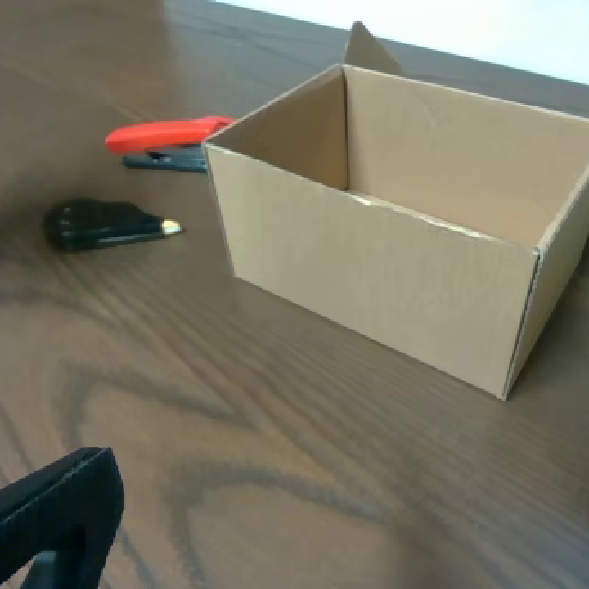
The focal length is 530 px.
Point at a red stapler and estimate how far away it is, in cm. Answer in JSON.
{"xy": [161, 146], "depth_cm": 44.2}
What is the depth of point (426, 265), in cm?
24.2
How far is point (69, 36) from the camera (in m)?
0.736
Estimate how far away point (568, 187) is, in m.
0.329
